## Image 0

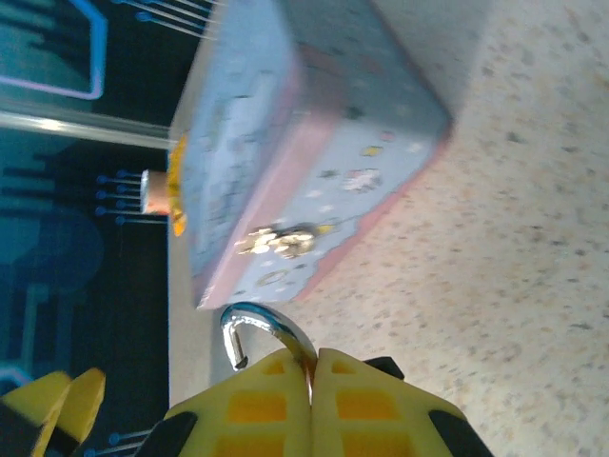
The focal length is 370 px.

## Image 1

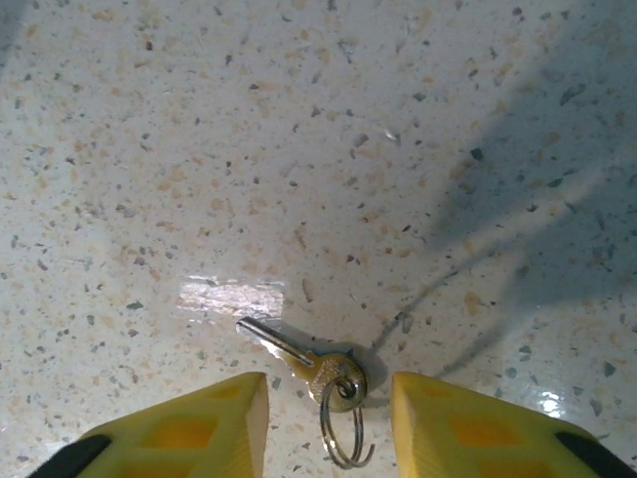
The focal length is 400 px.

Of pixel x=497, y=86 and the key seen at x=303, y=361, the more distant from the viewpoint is the key seen at x=303, y=361.
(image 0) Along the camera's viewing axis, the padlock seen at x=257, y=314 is 9 cm out.
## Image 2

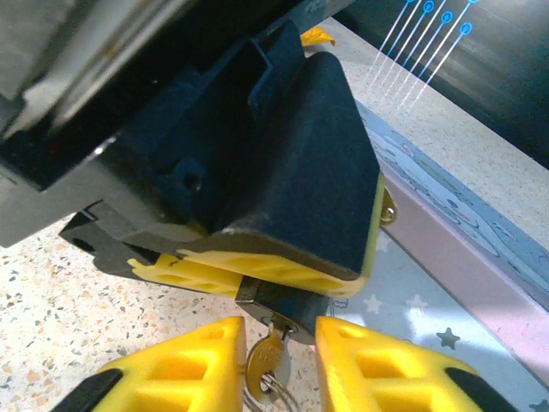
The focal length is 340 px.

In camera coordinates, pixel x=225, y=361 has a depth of 7 cm.
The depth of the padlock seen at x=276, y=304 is 9 cm.
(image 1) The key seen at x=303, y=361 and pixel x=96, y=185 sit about 8 cm from each other.
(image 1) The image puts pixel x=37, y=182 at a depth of 12 cm.
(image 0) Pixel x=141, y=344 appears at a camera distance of 76 cm.
